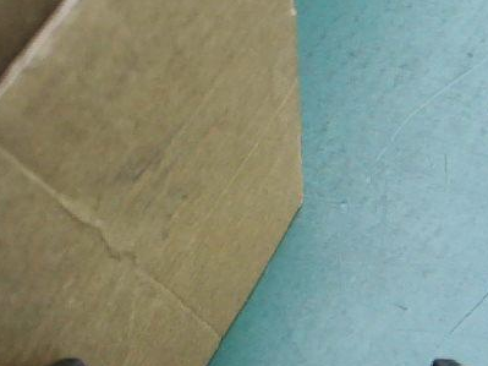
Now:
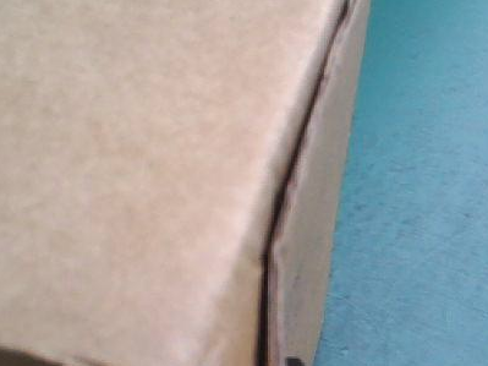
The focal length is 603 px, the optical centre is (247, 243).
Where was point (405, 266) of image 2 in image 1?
[404, 113]
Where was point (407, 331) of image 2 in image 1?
[407, 181]
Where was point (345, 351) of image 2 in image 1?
[342, 206]
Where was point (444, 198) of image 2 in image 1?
[445, 38]
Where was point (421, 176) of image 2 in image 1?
[420, 16]
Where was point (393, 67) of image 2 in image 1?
out of view
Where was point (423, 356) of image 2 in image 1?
[424, 206]
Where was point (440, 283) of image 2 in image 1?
[442, 129]
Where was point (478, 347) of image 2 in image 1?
[482, 192]
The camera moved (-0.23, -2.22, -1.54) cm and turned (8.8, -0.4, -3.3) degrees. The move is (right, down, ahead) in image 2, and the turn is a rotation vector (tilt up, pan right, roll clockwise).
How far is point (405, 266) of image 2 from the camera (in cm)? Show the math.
In image 1: (404, 113)
Lens distortion: small
With the camera's turn undone = (404, 113) rotated by (-8.8, 0.4, 3.3) degrees = (410, 216)
Disparity in y = 216 − 266 = -50 px
Pixels from centre = 216 − 243 = -27 px
Depth = (focal length × move down − pixels from centre × move ahead) / disparity = (603 × (-2.22) − (-27) × (-1.54)) / (-50) = (-1338.66 − 41.58) / (-50) = -1380.24 / (-50) = 27.6 cm
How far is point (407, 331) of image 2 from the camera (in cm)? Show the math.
In image 1: (407, 181)
Lens distortion: small
With the camera's turn undone = (407, 181) rotated by (-8.8, 0.4, 3.3) degrees = (412, 283)
Disparity in y = 283 − 331 = -48 px
Pixels from centre = 283 − 243 = 40 px
Depth = (focal length × move down − pixels from centre × move ahead) / disparity = (603 × (-2.22) − 40 × (-1.54)) / (-48) = (-1338.66 − (-61.6)) / (-48) = -1277.06 / (-48) = 26.6 cm
